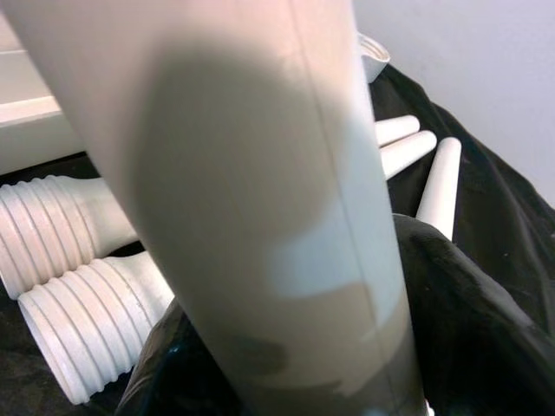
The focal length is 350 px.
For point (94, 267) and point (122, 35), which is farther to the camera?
point (94, 267)

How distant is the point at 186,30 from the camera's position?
0.04 m

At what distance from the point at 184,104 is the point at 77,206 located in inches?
4.80

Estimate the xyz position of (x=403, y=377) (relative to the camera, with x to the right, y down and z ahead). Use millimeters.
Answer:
(22, 30, 60)

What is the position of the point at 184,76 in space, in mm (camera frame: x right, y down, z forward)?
(-13, -18, 48)

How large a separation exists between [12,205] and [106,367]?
7.2 centimetres

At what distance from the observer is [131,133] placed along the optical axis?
5.2 cm

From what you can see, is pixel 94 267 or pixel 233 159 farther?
pixel 94 267

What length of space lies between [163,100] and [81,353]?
0.352 feet

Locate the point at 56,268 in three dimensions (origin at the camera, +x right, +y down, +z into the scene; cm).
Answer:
(-9.0, 2.6, 14.0)

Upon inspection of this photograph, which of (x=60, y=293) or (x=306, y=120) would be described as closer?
(x=306, y=120)

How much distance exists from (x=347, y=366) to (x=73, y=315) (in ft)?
0.35

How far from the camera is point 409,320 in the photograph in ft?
0.20

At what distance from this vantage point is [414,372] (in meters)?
0.06

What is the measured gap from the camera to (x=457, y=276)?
0.06m

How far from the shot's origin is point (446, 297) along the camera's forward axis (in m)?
0.06

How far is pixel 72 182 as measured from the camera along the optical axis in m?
0.15

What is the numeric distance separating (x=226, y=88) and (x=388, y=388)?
0.178 feet

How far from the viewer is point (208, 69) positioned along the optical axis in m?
0.05

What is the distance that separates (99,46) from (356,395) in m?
0.06

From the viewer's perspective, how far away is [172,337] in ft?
0.20
